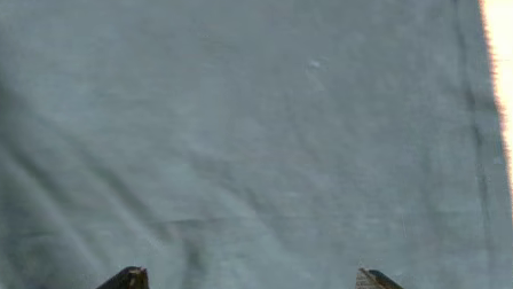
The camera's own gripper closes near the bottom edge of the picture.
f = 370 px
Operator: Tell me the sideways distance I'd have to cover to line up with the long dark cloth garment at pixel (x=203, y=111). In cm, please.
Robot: Around 4 centimetres to the left.
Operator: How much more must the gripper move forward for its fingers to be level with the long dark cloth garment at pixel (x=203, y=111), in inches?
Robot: It's 7 inches.
